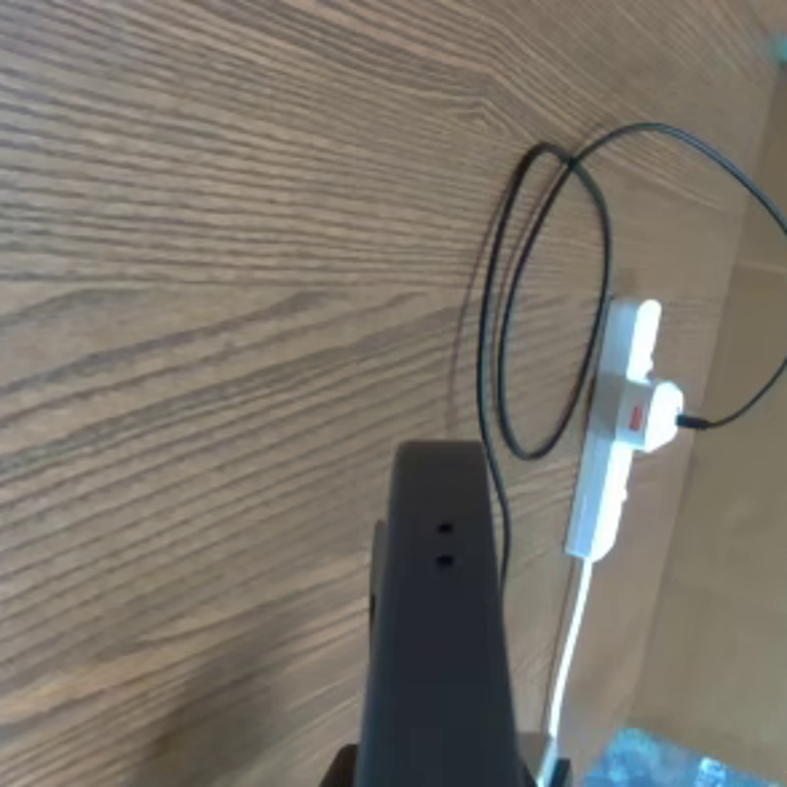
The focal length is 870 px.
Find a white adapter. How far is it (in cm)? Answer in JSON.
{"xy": [635, 402], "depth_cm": 63.6}
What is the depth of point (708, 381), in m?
1.013
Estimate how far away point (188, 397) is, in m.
0.295
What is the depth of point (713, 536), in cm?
104.7
